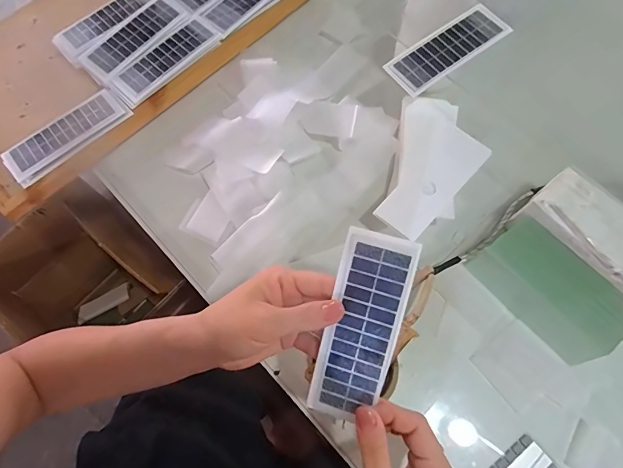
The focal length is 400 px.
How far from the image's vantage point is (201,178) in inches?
19.29

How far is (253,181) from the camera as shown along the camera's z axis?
462 mm

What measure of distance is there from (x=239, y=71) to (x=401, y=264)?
37.9cm

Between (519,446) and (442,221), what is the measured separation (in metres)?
0.23

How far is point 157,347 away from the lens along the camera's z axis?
30.6 cm

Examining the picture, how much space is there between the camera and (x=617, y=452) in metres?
0.37

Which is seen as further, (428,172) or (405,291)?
(428,172)

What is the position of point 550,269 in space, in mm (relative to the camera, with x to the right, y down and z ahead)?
(237, 35, 399)

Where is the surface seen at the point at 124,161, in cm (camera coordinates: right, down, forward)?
(-23.3, -9.1, 50.0)

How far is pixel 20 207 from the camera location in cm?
46.2

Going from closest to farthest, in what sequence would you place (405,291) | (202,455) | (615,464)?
(405,291)
(615,464)
(202,455)

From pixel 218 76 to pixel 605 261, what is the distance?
0.50 meters

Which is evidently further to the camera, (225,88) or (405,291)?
(225,88)

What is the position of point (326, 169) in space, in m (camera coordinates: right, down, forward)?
(0.017, -0.077, 0.476)

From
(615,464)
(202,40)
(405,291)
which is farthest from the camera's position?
(202,40)

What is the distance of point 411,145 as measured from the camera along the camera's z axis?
1.508 ft

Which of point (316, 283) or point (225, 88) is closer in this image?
point (316, 283)

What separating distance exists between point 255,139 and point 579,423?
44.8cm

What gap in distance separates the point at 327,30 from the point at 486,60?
234 millimetres

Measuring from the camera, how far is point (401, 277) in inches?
10.85

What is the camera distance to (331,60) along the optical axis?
21.39 inches

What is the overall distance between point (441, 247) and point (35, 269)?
762 mm

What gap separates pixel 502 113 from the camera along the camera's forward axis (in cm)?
57.7
